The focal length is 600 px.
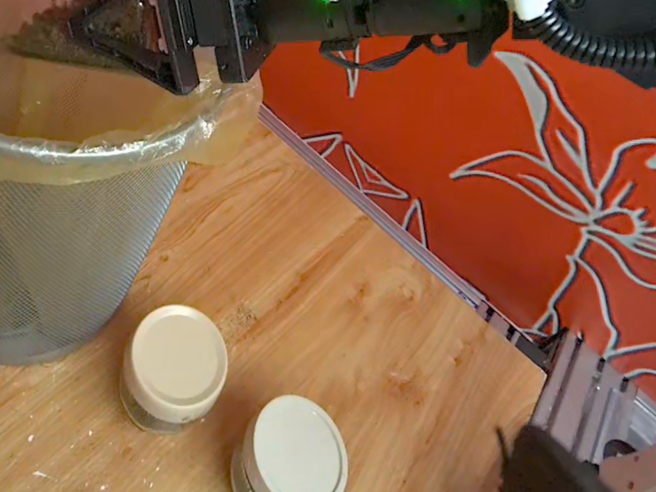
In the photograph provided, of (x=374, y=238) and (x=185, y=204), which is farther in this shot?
(x=374, y=238)

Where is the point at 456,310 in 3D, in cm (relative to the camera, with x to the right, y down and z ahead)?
(14.4, 6.3, 78.2)

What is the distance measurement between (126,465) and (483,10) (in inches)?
16.63

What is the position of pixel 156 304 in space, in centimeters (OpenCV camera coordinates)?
(-17.2, 5.3, 59.4)

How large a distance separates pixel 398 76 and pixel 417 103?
4.1cm

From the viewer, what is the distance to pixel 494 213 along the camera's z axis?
0.820 meters

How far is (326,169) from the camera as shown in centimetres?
89.6

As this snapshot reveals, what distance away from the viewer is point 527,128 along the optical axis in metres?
0.744

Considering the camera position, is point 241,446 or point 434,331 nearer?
point 241,446

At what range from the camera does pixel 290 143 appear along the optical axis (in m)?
0.834

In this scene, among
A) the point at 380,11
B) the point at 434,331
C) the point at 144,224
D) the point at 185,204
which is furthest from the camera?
the point at 434,331

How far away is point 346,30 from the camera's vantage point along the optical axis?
0.287 meters

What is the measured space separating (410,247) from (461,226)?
0.071m

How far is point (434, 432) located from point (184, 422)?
0.910ft

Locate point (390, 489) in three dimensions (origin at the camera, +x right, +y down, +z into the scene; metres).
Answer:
(0.047, 0.198, 0.609)

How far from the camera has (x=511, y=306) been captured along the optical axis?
876 mm

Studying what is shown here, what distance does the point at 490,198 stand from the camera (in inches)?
32.00

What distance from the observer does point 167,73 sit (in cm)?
29.2

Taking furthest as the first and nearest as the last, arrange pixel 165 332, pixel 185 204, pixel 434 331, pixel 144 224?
1. pixel 434 331
2. pixel 185 204
3. pixel 165 332
4. pixel 144 224

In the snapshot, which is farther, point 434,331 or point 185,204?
point 434,331

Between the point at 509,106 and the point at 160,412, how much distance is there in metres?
0.512

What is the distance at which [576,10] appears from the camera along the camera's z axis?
0.862 ft

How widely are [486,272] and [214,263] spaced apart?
390 millimetres
